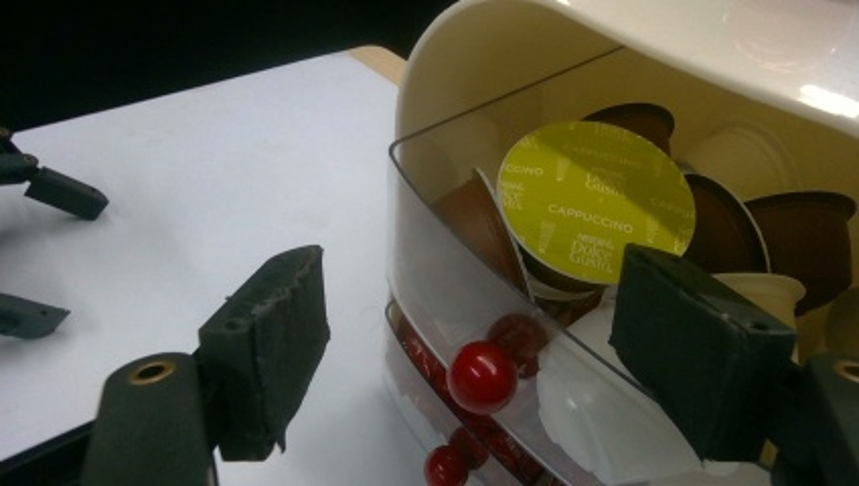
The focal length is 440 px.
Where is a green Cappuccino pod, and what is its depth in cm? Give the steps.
Location: (600, 201)
Opposite edges: (509, 232), (677, 167)
Apparent size = √((677 − 509)² + (232 − 167)²) = 180 px
True size ≈ 5.7 cm
Depth = focal length × true size / apparent size = 440 × 5.7 / 180 = 13.9 cm
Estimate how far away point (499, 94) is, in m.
0.138
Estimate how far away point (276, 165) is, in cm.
37.2
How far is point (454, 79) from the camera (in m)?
0.122
